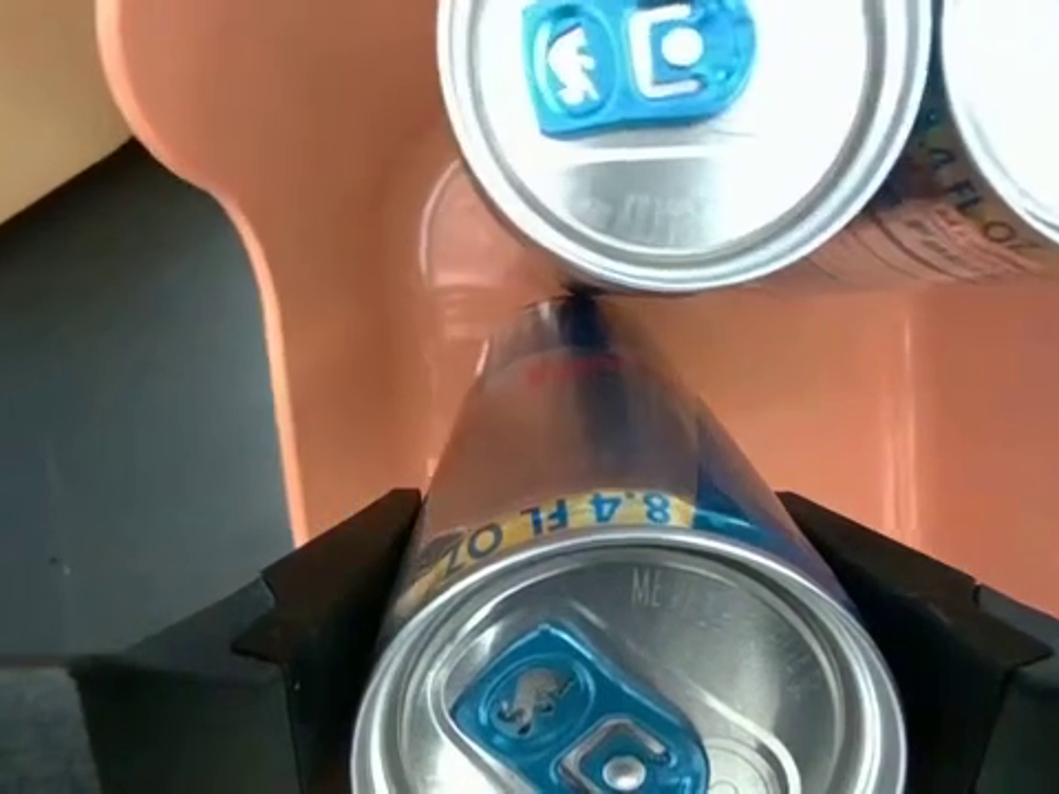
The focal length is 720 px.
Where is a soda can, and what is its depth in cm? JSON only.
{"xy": [680, 131], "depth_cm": 8.3}
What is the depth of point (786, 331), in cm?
21.7
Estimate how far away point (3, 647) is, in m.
0.235
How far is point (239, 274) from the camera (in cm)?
22.0
